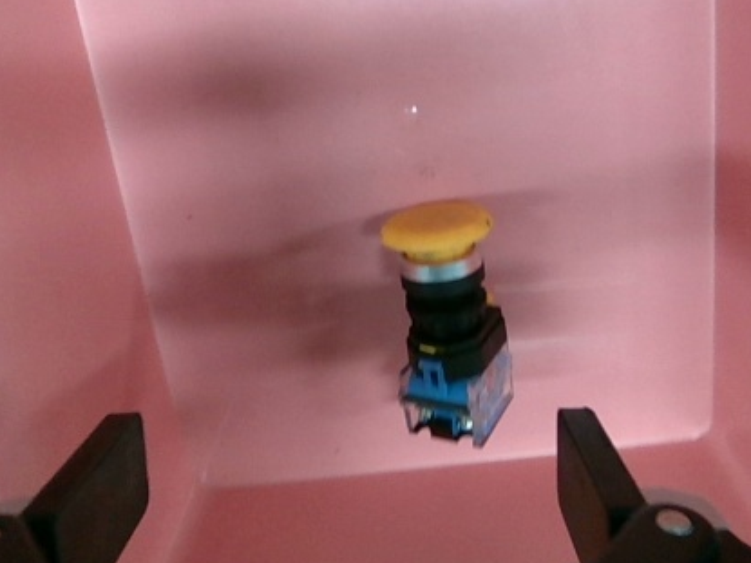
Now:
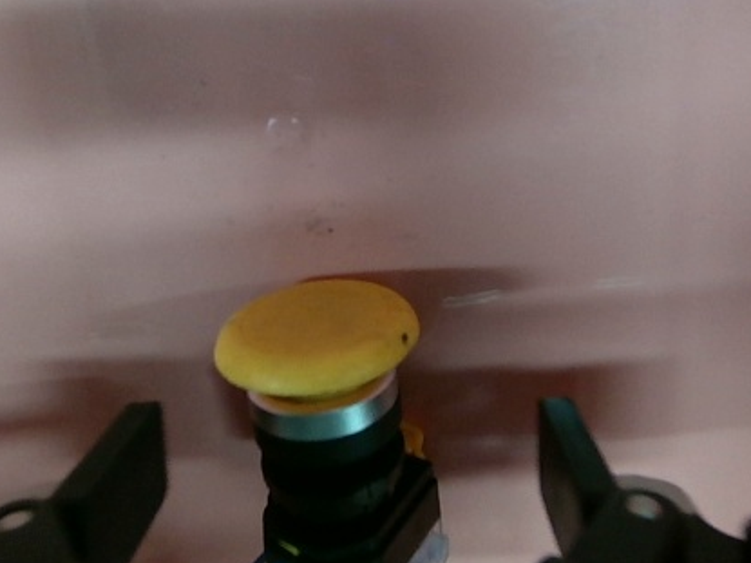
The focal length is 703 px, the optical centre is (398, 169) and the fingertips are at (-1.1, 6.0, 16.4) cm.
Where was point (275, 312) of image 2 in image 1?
[411, 217]
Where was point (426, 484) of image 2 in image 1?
[498, 319]
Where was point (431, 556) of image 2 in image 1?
[504, 363]
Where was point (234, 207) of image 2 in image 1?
[378, 163]
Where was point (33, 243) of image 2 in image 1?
[253, 196]
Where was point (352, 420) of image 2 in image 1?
[461, 270]
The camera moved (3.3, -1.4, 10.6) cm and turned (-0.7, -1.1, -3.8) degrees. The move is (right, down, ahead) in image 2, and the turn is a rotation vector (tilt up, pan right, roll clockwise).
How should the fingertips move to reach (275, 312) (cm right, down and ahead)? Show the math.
In image 1: (411, 217)
Lens distortion: small
Without the rotation = (411, 217) rotated by (0.7, 1.1, 3.8) degrees = (422, 210)
Shift in x = 422 - 275 = 147 px
Pixels from centre = 422 - 398 = 24 px
Depth = (focal length × move right - pixels from centre × move ahead) / shift = (703 × 3.3 - 24 × 10.6) / 147 = (2319.9 - 254.4) / 147 = 2065.5 / 147 = 14.1 cm
Right of the camera = (x - centre x) × depth / focal length = (275 - 398) × 14.1 / 703 = -2.5 cm
Down from the camera = (y - centre y) × depth / focal length = (312 - 169) × 14.1 / 703 = 2.9 cm
Offset = (right, down, depth) - fingertips = (-2.5, 2.9, 14.1) - (-1.1, 6.0, 16.4) = (-1.4, -3.1, -2.3) cm
Between the fingers? no
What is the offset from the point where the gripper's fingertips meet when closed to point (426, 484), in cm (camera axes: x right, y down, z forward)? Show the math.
In image 1: (498, 319)
Lens distortion: small
Without the rotation = (498, 319) rotated by (0.7, 1.1, 3.8) degrees = (502, 317)
Shift in y = 317 - 484 = -167 px
Pixels from centre = 317 - 169 = 148 px
Depth = (focal length × move down - pixels from centre × move ahead) / shift = (703 × (-1.4) - 148 × 10.6) / (-167) = (-984.2 - 1568.8) / (-167) = -2553 / (-167) = 15.3 cm
Right of the camera = (x - centre x) × depth / focal length = (426 - 398) × 15.3 / 703 = 0.6 cm
Down from the camera = (y - centre y) × depth / focal length = (484 - 169) × 15.3 / 703 = 6.9 cm
Offset = (right, down, depth) - fingertips = (0.6, 6.9, 15.3) - (-1.1, 6.0, 16.4) = (1.7, 0.9, -1.1) cm
Between the fingers? yes
